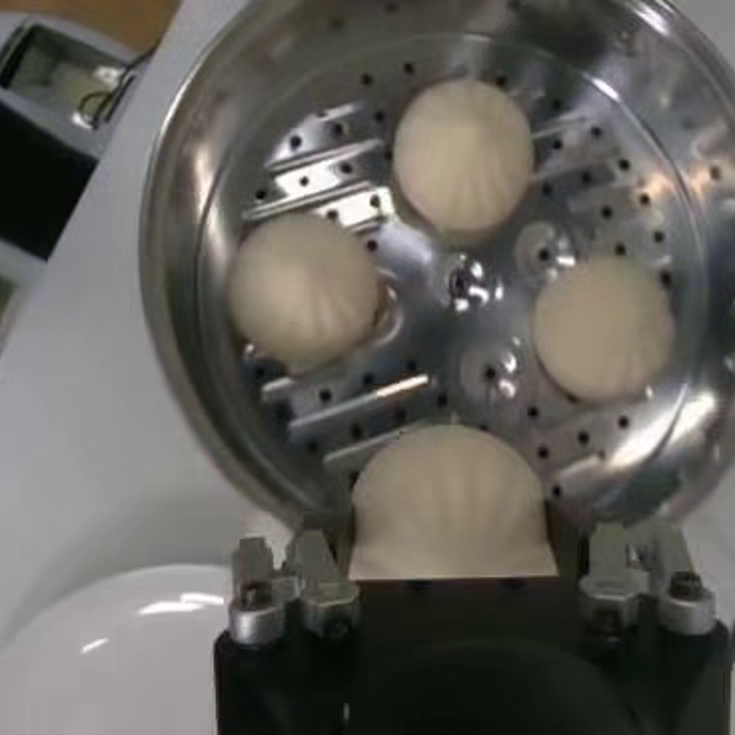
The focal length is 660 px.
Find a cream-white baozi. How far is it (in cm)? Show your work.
Position in the image: (304, 274)
Endpoints: (249, 236), (356, 343)
Size in pixels = √((356 − 249)² + (343 − 236)²) = 151 px
Actual size ≈ 7.5 cm
Depth = focal length × actual size ÷ size in pixels = 660 × 7.5 ÷ 151 = 32.8 cm
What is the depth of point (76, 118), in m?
1.08
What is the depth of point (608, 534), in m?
0.19
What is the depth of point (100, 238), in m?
0.50
